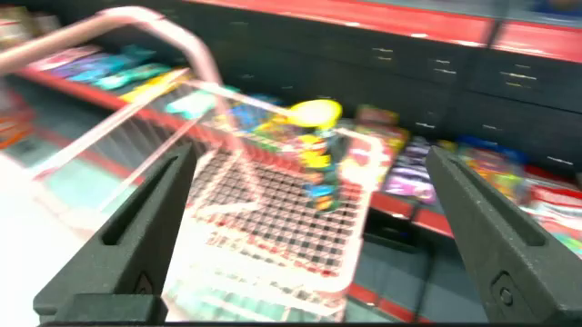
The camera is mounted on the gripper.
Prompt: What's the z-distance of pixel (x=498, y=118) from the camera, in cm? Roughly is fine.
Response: 76 centimetres.

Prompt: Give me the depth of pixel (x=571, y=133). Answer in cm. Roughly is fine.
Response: 71 centimetres.

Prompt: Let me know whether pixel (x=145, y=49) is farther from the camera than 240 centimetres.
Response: No.

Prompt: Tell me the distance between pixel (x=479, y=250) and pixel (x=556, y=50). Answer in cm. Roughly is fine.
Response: 47 centimetres.

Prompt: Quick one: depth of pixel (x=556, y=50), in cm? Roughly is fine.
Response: 40 centimetres.

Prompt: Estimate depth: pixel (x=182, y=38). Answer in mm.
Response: 596 millimetres.

